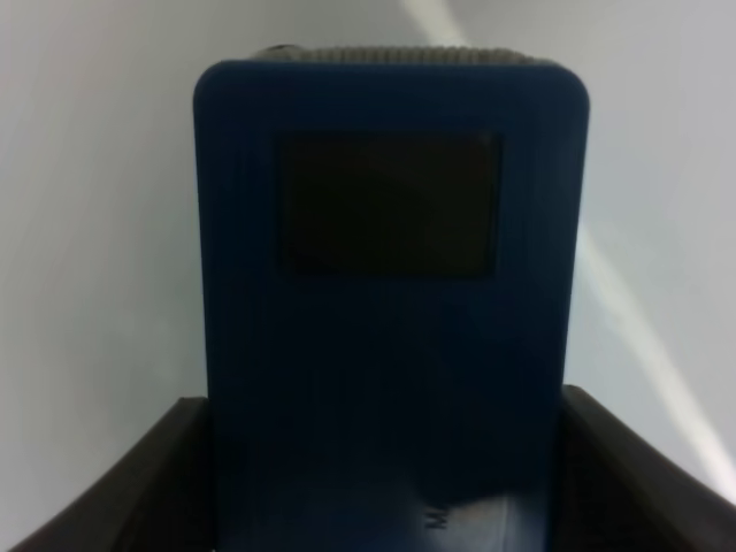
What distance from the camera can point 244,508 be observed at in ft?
0.35

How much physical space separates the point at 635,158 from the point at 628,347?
0.07m

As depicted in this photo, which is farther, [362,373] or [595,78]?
[595,78]

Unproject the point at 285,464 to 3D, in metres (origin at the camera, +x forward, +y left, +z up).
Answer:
(0.104, 0.013, -0.028)

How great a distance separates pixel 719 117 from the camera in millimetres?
231

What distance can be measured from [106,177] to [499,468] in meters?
0.19

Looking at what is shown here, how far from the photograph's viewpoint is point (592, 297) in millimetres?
241

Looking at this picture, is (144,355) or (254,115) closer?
(254,115)

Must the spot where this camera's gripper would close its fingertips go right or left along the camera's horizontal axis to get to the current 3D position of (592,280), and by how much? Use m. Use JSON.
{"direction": "right", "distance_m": 0.073}

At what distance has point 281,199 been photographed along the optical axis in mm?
95

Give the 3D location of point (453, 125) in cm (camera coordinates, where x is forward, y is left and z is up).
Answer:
(9.2, -1.1, 2.0)

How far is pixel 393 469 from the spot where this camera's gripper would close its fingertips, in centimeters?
1.5

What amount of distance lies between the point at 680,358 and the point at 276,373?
0.19 m

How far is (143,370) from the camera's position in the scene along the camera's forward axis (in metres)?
0.25

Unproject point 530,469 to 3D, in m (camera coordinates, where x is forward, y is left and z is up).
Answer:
(0.104, -0.024, -0.029)

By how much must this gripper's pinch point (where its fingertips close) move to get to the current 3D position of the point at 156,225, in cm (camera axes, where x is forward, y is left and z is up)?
(12.3, 7.6, 4.8)

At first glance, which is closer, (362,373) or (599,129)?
(362,373)

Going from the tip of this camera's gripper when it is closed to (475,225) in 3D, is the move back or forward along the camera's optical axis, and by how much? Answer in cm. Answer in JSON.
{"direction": "back", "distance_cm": 2.5}

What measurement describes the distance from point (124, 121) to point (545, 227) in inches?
7.27

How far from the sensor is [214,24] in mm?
233

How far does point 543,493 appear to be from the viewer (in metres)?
0.10

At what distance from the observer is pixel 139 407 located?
25.3 centimetres

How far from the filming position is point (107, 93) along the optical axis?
238mm

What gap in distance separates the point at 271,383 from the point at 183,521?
0.02 meters
